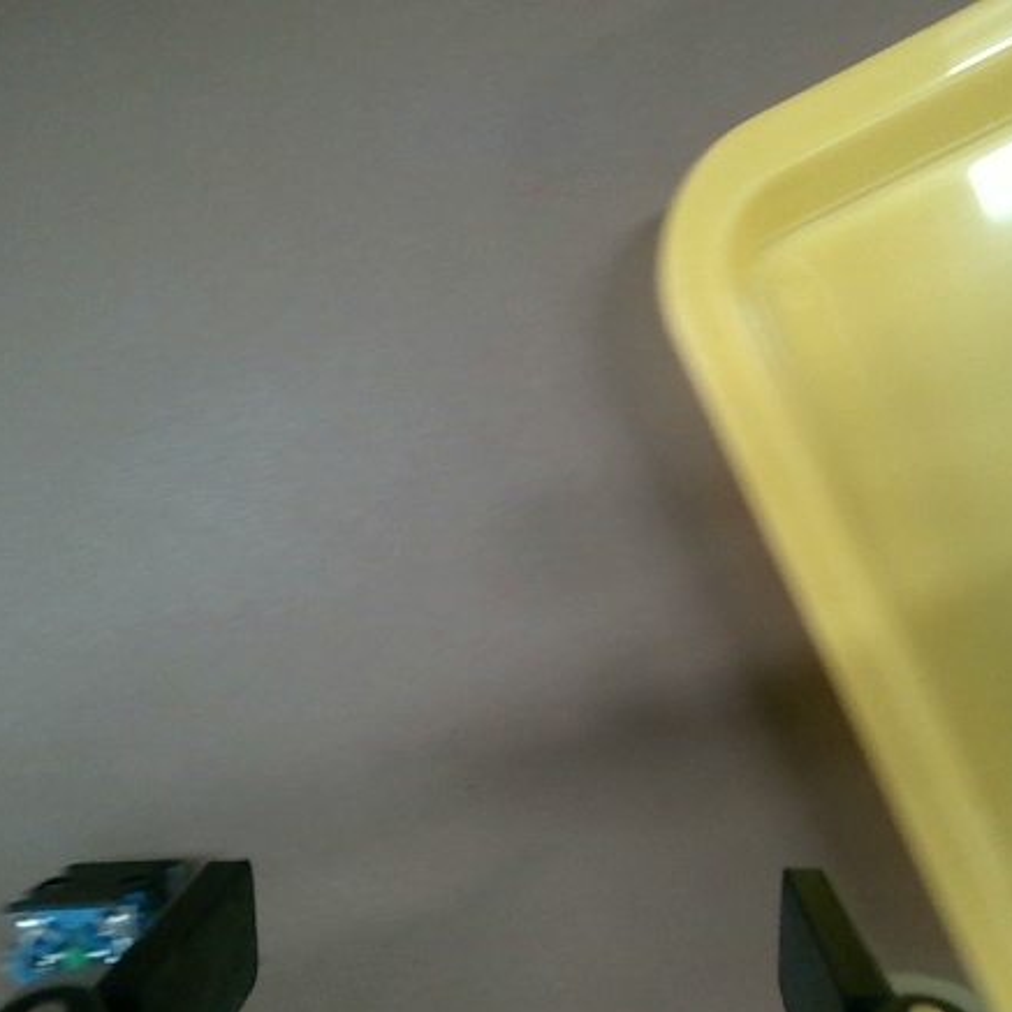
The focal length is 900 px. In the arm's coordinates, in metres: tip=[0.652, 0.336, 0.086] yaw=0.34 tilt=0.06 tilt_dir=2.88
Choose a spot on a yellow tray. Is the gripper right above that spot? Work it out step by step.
Yellow tray: pixel (987, 288)
Where the gripper would land: (559, 745)
Offset right in the image ≈ 0.115 m
Offset up in the image ≈ 0.124 m
Image right, in the arm's axes = (cos(yaw), sin(yaw)) = (cos(0.34), sin(0.34)) = (0.943, 0.333)
Image up, in the arm's axes = (-sin(yaw), cos(yaw)) = (-0.333, 0.943)
Move = offset right × image right + offset up × image up = 0.115 × (0.943, 0.333) + 0.124 × (-0.333, 0.943) = (0.067, 0.155) m
Goal = tip + move = (0.652, 0.336) + (0.067, 0.155) = (0.719, 0.491) m
Length of the move = √(0.067² + 0.155²) = 0.169 m
Lined up (within 0.02 m)? 0.169 ≥ 0.02, so no
